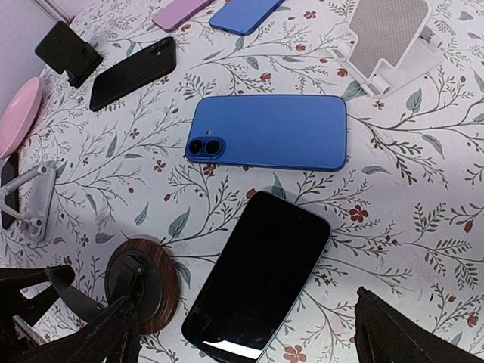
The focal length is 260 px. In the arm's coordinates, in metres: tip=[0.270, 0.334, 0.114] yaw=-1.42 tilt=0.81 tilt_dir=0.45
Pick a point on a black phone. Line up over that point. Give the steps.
Black phone: pixel (261, 272)
Where the gripper would land: (283, 288)
Offset right in the image ≈ -0.017 m
Offset up in the image ≈ 0.013 m
Image right, in the arm's axes = (cos(yaw), sin(yaw)) = (cos(-1.42), sin(-1.42)) = (0.150, -0.989)
Image up, in the arm's axes = (-sin(yaw), cos(yaw)) = (0.989, 0.150)
Move = offset right × image right + offset up × image up = -0.017 × (0.150, -0.989) + 0.013 × (0.989, 0.150) = (0.010, 0.019) m
Target = tip + move = (0.270, 0.334) + (0.010, 0.019) = (0.280, 0.353) m
Length of the move = √(0.010² + 0.019²) = 0.021 m
Lined up to begin with (within 0.02 m)? 0.021 ≥ 0.02, so no
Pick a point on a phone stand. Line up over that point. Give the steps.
Phone stand: pixel (394, 49)
Where the gripper would land: (283, 288)
Offset right in the image ≈ 0.111 m
Offset up in the image ≈ 0.167 m
Image right, in the arm's axes = (cos(yaw), sin(yaw)) = (cos(-1.42), sin(-1.42)) = (0.150, -0.989)
Image up, in the arm's axes = (-sin(yaw), cos(yaw)) = (0.989, 0.150)
Move = offset right × image right + offset up × image up = 0.111 × (0.150, -0.989) + 0.167 × (0.989, 0.150) = (0.182, -0.085) m
Target = tip + move = (0.270, 0.334) + (0.182, -0.085) = (0.452, 0.249) m
Length of the move = √(0.182² + (-0.085)²) = 0.201 m
Lined up to begin with (within 0.02 m)? 0.201 ≥ 0.02, so no
